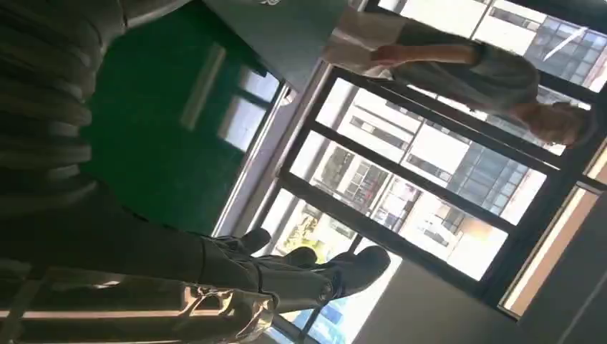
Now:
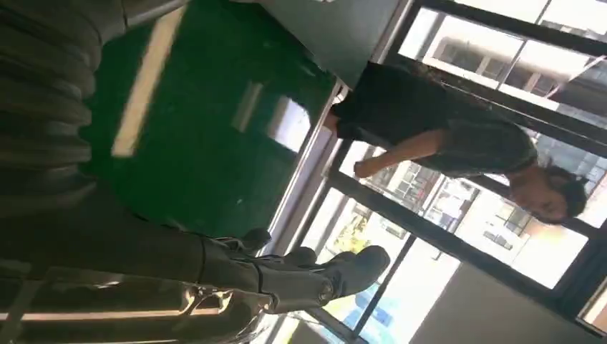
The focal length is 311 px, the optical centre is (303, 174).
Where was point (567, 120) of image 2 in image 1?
[494, 130]
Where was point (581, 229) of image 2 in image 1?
[503, 226]
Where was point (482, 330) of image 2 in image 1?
[421, 321]
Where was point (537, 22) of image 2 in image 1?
[471, 38]
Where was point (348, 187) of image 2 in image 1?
[298, 188]
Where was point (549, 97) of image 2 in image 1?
[479, 108]
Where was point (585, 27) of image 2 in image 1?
[507, 49]
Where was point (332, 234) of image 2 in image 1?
[283, 235]
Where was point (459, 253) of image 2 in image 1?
[402, 251]
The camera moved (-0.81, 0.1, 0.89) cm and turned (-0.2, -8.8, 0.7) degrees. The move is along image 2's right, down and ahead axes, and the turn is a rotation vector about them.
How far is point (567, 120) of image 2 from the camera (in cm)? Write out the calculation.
Same point in image 1: (494, 130)
Lens distortion: small
Corrected for the turn = (494, 130) rotated by (0.2, 8.8, -0.7) degrees = (567, 121)
Disparity in y = 121 - 120 = 1 px, too small to triangulate
Depth ~ 236.3 cm
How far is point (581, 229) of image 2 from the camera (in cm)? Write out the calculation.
Same point in image 1: (503, 226)
Lens distortion: small
Corrected for the turn = (503, 226) rotated by (0.2, 8.8, -0.7) degrees = (579, 228)
Disparity in x = 579 - 581 = -2 px, too small to triangulate
Depth ~ 233.2 cm
